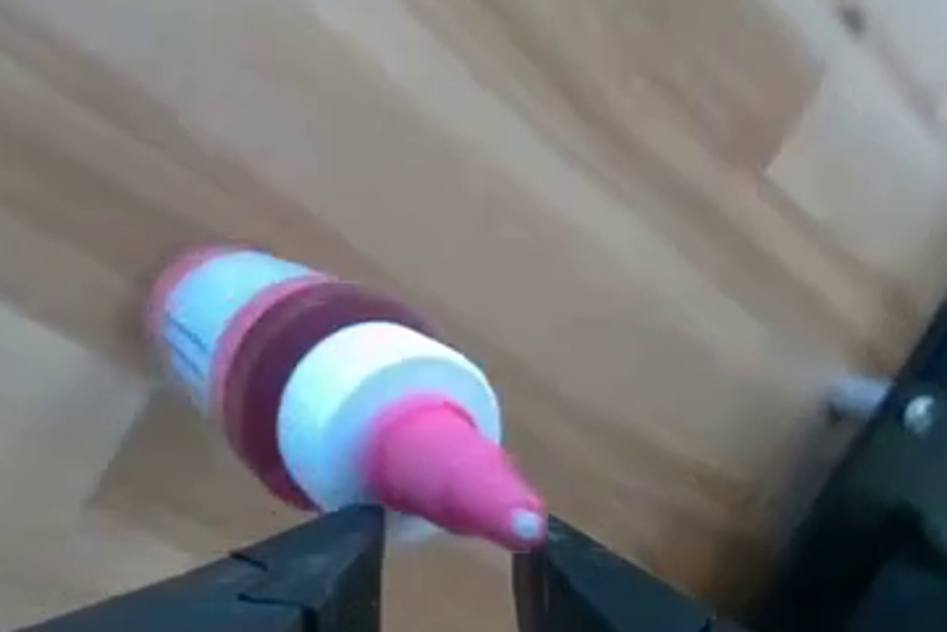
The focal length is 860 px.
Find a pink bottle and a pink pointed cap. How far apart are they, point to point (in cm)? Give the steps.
Pink bottle: at (350, 405), depth ~ 11.2 cm
Pink pointed cap: at (444, 475), depth ~ 10.2 cm
Gap in the image plane ~ 1.4 cm
Depth gap = 11.2 - 10.2 = 1.0 cm
Total distance = sqrt(gap in the image plane**2 + depth gap**2) = sqrt(1.4**2 + 1.0**2) = 1.7 cm
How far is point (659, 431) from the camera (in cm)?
24.7
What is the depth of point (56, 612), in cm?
20.3
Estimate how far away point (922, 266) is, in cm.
26.4
